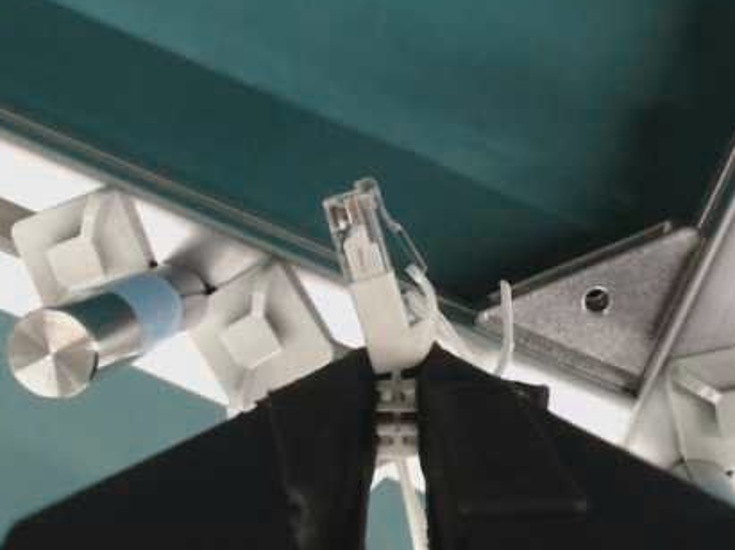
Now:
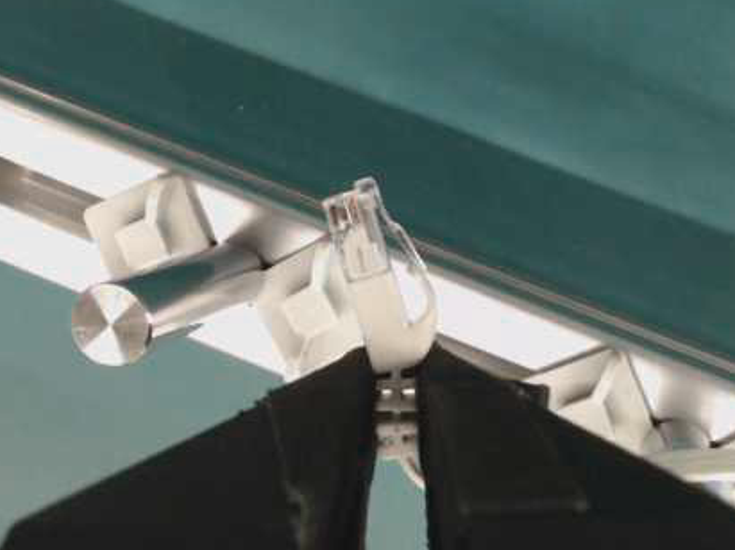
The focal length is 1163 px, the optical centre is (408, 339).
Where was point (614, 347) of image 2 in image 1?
[113, 188]
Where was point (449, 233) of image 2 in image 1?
[3, 90]
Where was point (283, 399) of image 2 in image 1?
on the gripper
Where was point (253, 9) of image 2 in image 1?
out of view
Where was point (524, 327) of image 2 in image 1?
[28, 167]
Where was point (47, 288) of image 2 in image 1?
out of view
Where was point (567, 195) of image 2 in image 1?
[118, 54]
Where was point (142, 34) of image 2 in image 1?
out of view
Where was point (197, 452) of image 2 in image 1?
on the gripper
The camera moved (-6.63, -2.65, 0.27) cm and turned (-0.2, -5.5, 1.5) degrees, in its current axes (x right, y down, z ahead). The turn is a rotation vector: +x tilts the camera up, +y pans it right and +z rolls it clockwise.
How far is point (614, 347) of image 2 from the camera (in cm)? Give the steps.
In image 1: (113, 188)
Lens distortion: small
Without the rotation = (113, 188) rotated by (0.2, 5.5, -1.5) degrees = (225, 193)
Disparity in x = 225 - 614 = -389 px
Pixels from centre = 225 - 408 = -183 px
Depth = (focal length * move right - pixels from centre * move ahead) / disparity = (1163 * (-6.63) - (-183) * 0.27) / (-389) = (-7710.69 - (-49.41)) / (-389) = -7661.28 / (-389) = 19.7 cm
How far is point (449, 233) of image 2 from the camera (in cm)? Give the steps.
In image 1: (3, 90)
Lens distortion: small
Without the rotation = (3, 90) rotated by (0.2, 5.5, -1.5) degrees = (118, 102)
Disparity in x = 118 - 449 = -331 px
Pixels from centre = 118 - 408 = -290 px
Depth = (focal length * move right - pixels from centre * move ahead) / disparity = (1163 * (-6.63) - (-290) * 0.27) / (-331) = (-7710.69 - (-78.3)) / (-331) = -7632.39 / (-331) = 23.1 cm
